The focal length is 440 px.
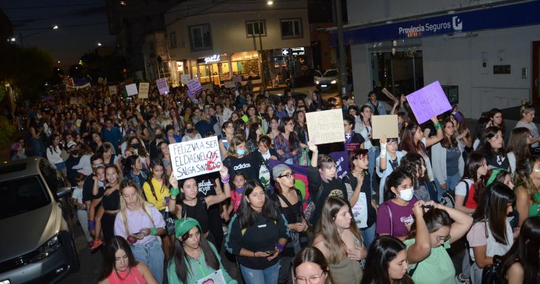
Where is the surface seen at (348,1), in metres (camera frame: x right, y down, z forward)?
(4.08, -7.31, 22.77)

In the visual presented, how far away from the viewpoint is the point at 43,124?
57.4ft

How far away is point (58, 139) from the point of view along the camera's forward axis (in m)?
12.0

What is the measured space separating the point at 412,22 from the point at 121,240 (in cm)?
1648

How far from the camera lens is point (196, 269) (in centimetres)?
422

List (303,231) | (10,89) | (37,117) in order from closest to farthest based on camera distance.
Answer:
1. (303,231)
2. (37,117)
3. (10,89)

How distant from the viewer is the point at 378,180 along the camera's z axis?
774 centimetres

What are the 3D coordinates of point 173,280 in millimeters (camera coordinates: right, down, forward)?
(-921, 1319, 4168)

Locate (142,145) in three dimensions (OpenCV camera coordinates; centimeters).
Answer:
(-273, 6, 935)

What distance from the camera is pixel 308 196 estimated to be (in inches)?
261

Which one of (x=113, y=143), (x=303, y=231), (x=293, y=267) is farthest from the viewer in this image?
(x=113, y=143)

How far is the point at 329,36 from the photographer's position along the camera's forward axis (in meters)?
23.4

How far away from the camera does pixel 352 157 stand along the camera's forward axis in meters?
5.96

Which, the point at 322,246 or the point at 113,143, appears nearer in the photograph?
the point at 322,246

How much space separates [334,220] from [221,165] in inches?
96.0

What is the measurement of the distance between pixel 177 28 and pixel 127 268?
4466cm

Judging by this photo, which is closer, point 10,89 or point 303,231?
point 303,231

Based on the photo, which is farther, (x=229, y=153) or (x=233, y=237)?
(x=229, y=153)

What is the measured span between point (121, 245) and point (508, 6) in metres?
14.4

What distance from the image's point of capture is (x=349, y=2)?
74.6 ft

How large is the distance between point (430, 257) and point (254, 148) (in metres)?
5.29

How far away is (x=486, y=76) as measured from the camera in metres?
16.1

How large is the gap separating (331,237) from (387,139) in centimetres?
365
